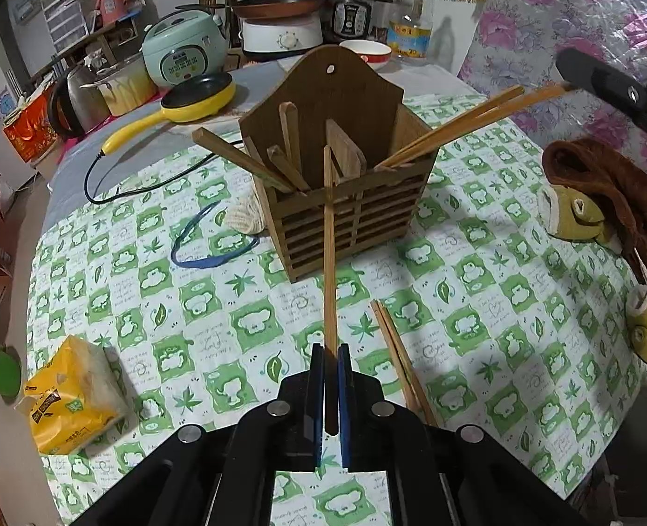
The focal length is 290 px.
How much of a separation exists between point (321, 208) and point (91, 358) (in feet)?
0.895

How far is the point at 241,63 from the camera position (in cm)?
61.6

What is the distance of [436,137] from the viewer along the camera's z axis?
0.191 metres

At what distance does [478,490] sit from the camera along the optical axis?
41 mm

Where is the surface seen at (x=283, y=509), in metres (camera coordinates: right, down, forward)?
(-0.037, 0.214, 0.180)

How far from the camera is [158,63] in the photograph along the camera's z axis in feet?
1.561

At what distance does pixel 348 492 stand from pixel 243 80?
73.7 cm

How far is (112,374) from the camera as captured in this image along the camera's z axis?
0.229 m

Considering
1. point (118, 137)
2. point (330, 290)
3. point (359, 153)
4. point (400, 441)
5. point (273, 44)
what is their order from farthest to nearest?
point (273, 44), point (118, 137), point (359, 153), point (330, 290), point (400, 441)

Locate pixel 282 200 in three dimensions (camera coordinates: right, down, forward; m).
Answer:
(-0.028, -0.043, 0.190)

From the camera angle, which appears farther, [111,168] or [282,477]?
[111,168]

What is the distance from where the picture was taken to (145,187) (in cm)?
36.3

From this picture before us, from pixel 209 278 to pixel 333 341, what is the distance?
0.206 m

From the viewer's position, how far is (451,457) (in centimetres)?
5.8

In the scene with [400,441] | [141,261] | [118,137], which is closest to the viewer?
[400,441]

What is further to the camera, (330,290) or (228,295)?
(228,295)

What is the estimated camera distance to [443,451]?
0.061m

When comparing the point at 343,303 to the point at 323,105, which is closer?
the point at 323,105

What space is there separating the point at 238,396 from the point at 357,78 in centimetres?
28.9

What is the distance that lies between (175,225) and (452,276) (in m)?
0.335

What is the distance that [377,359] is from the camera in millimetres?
250

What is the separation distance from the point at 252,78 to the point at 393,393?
26.02 inches

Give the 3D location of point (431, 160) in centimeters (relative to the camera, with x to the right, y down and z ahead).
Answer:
(9.0, -8.8, 21.8)
